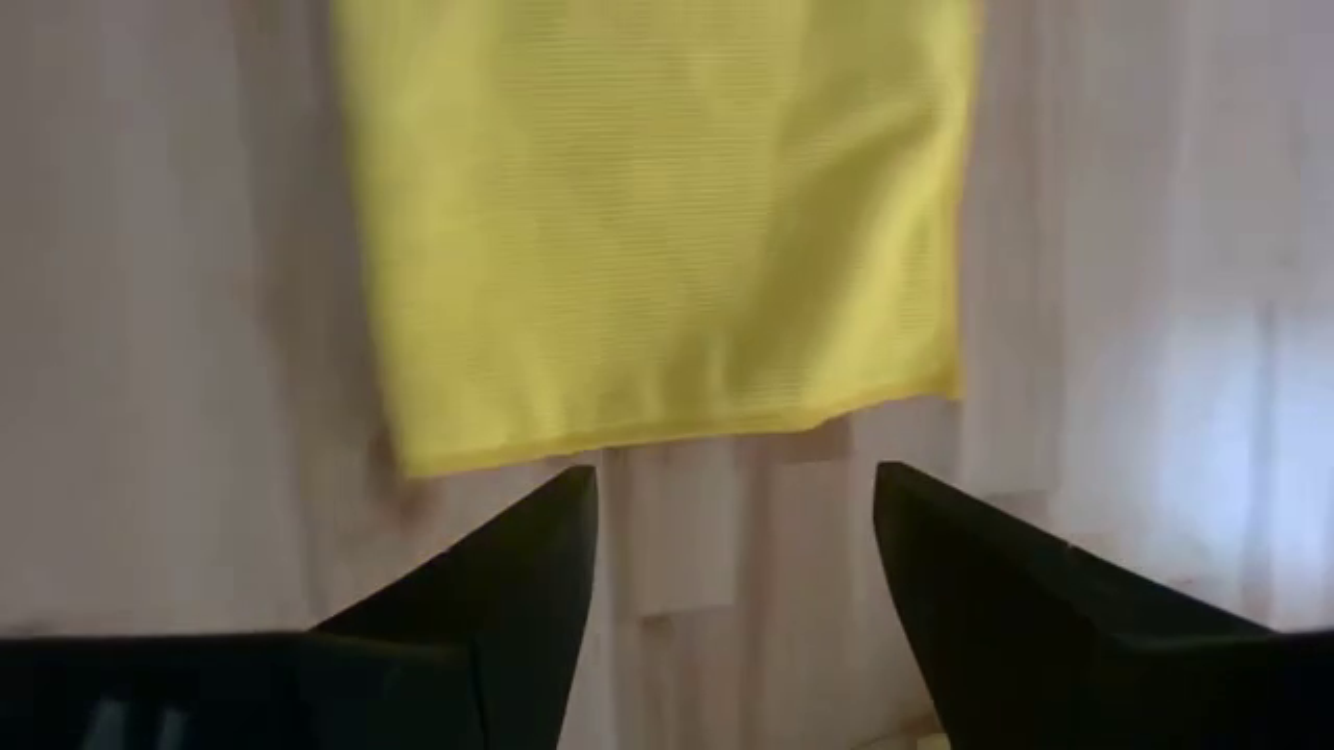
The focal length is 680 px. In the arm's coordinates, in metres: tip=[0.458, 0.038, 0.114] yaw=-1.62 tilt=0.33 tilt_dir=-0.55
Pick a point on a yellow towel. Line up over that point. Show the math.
Yellow towel: pixel (655, 178)
Where the gripper would land: (656, 410)
Gap right in the picture ≈ -0.001 m
Gap up in the picture ≈ 0.074 m
Picture right, in the arm's axes = (cos(yaw), sin(yaw)) = (cos(-1.62), sin(-1.62)) = (-0.049, -0.999)
Picture up, in the arm's axes = (-sin(yaw), cos(yaw)) = (0.999, -0.049)
Move = gap right × picture right + gap up × picture up = -0.001 × (-0.049, -0.999) + 0.074 × (0.999, -0.049) = (0.074, -0.003) m
Goal = tip + move = (0.458, 0.038) + (0.074, -0.003) = (0.532, 0.035) m
Distance to move = √(0.074² + (-0.003)²) = 0.074 m
Lined up to begin with (within 0.02 m)? 0.074 ≥ 0.02, so no
